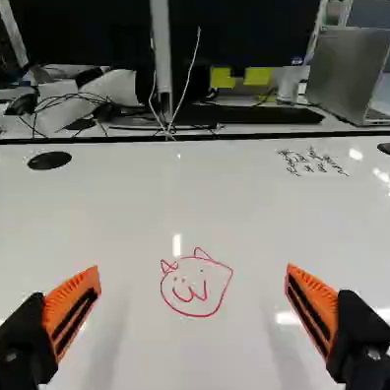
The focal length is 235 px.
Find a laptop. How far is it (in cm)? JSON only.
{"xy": [352, 73], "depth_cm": 65.9}
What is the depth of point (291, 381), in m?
0.201
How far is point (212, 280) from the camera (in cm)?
28.4
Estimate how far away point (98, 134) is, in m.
0.629
